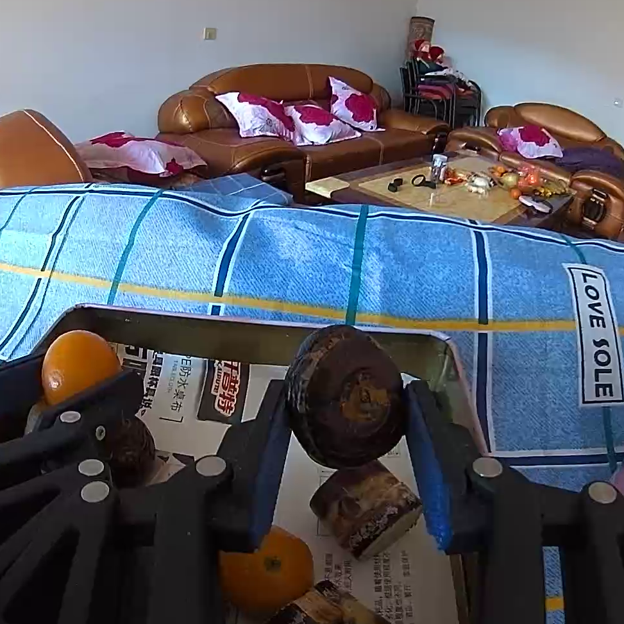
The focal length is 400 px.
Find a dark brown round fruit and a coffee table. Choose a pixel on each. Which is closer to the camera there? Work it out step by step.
Dark brown round fruit: at (345, 404), depth ≈ 10.7 cm
Coffee table: at (442, 187), depth ≈ 153.3 cm
Compare the depths: 10.7 < 153.3
Answer: dark brown round fruit
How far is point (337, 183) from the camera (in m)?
1.474
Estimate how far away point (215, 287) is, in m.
0.225
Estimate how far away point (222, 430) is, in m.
0.175
